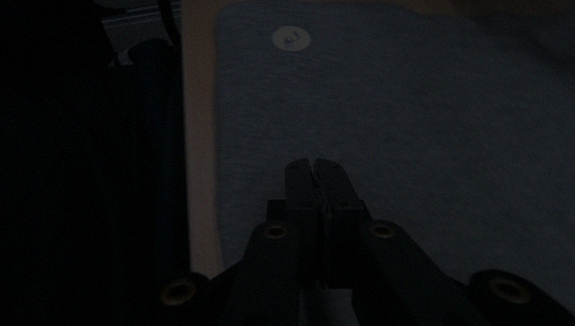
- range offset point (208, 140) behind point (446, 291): 13 cm
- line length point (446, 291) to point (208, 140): 15 cm
